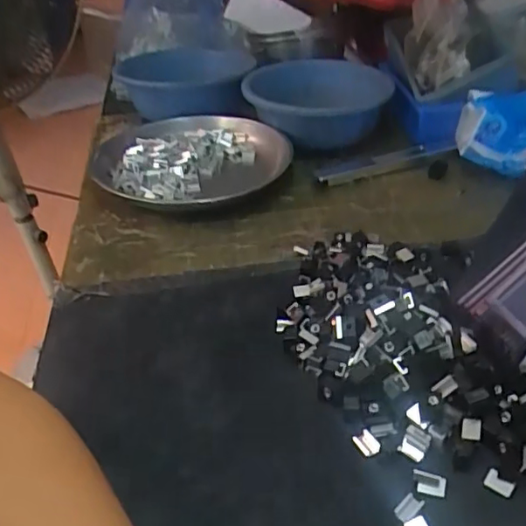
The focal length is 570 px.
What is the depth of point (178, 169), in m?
0.68
